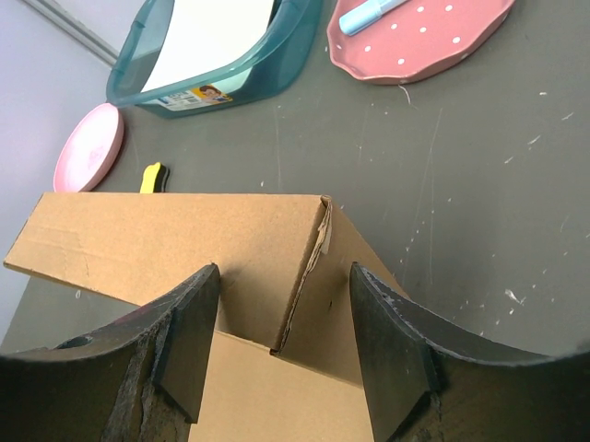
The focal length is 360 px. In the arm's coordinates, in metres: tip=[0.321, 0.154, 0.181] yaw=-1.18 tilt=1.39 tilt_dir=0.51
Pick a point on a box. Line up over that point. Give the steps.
Box: at (283, 250)
Spot straight below the gripper: (285, 273)
Error right in the image ~ 0.007 m
Error up in the image ~ 0.004 m
Image right, in the arm's axes = (cos(yaw), sin(yaw)) = (cos(-1.18), sin(-1.18)) = (0.381, -0.925)
Image up, in the arm's axes = (-sin(yaw), cos(yaw)) = (0.925, 0.381)
Move = error right * image right + error up * image up = 0.007 * (0.381, -0.925) + 0.004 * (0.925, 0.381) = (0.006, -0.005) m
Goal = tip + move = (0.321, 0.154) + (0.006, -0.005) = (0.327, 0.149) m
Distance to move = sqrt(0.006**2 + (-0.005)**2) = 0.008 m
Already lined up (within 0.02 m)? 0.008 < 0.02, so yes
